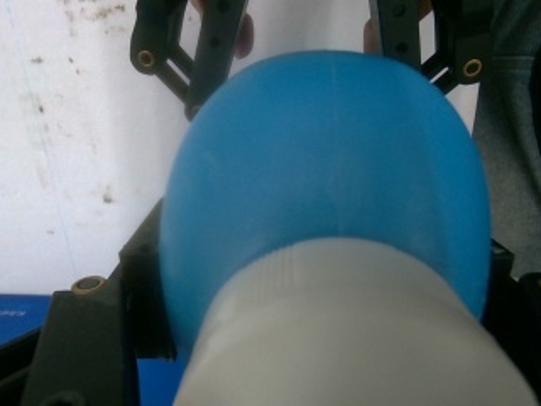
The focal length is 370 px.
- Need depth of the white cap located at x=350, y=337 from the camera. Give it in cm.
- Around 5.4 centimeters
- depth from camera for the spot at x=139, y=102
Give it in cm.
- Around 24.6 centimeters
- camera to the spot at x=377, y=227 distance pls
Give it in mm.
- Around 79 millimeters
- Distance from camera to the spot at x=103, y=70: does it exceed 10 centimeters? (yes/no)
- Yes
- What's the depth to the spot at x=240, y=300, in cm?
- Around 6.5 centimeters
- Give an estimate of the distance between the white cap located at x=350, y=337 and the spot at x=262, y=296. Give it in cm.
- Around 1.6 centimeters
